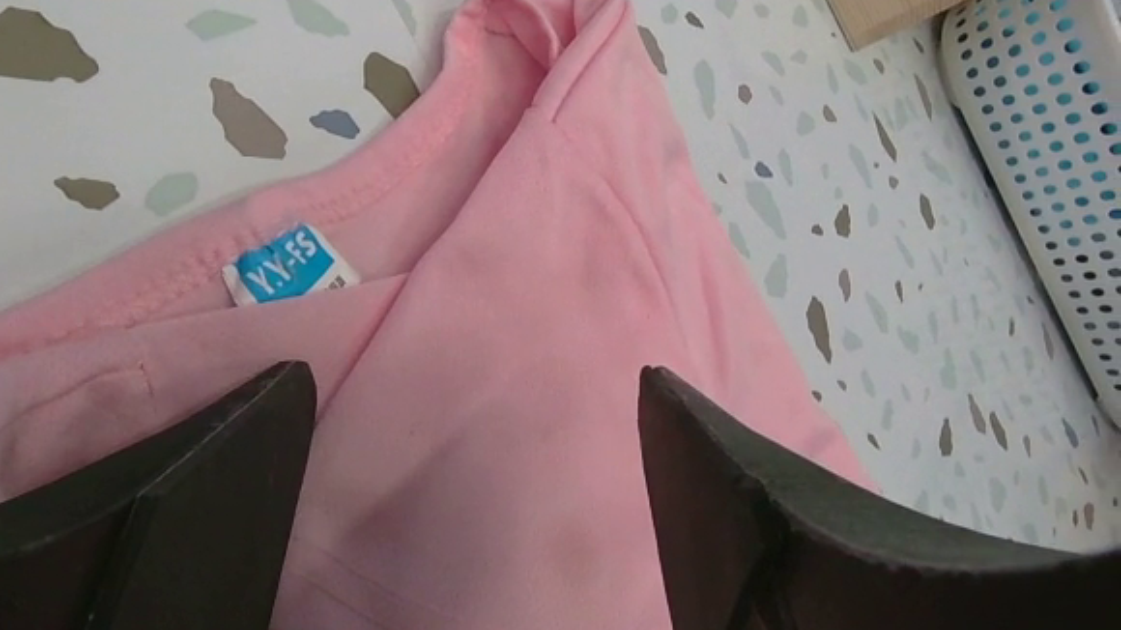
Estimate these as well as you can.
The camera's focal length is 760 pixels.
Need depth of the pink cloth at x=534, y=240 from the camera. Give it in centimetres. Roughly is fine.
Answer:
19
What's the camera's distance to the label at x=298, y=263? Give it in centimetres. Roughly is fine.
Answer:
15
